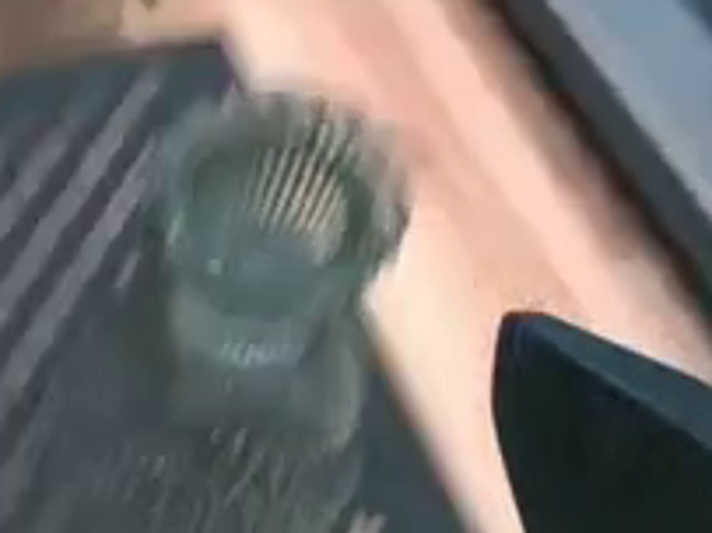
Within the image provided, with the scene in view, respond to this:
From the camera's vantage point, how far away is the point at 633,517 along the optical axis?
93 millimetres

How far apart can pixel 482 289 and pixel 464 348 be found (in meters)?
0.03

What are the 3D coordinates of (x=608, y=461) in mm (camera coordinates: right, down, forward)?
(18, 15, 95)

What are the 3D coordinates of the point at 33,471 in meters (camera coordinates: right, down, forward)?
(-0.067, 0.043, 0.233)

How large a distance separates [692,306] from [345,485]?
26.2 cm

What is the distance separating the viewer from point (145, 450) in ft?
0.73

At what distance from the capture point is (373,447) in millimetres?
254

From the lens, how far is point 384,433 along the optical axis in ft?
0.84

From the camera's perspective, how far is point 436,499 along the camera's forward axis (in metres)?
0.25

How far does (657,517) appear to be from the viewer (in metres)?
0.09

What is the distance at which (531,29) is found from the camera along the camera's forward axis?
522mm

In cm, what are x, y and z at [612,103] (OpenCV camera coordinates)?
(10.1, -6.8, 50.4)

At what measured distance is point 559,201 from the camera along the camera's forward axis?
1.603ft

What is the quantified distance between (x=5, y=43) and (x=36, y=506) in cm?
21.8

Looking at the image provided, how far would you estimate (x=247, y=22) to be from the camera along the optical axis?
501mm

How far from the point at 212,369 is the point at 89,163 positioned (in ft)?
0.32
